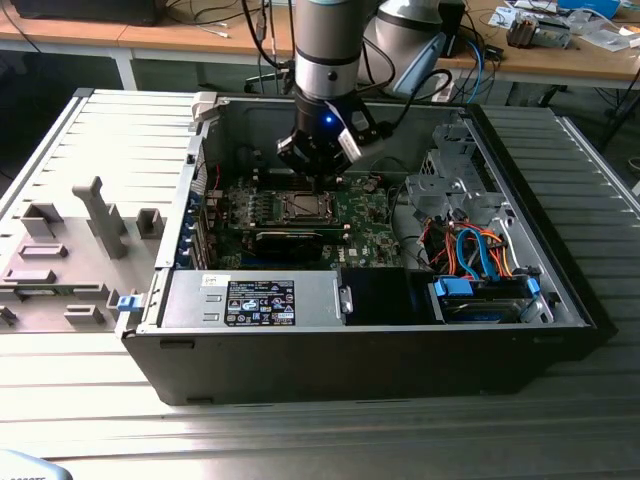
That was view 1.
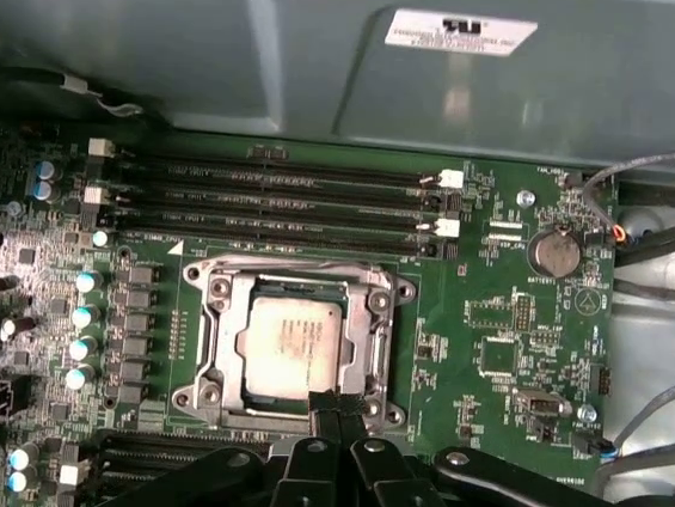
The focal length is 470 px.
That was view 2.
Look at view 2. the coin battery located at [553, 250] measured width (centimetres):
2.4
